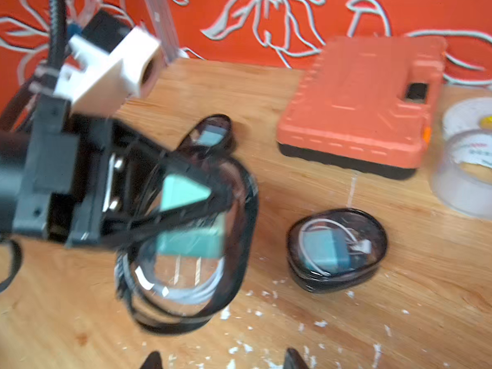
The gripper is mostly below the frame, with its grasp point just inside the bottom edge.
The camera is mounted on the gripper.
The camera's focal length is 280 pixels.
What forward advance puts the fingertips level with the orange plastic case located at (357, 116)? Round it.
33 cm.
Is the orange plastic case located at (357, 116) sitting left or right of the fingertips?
Right.
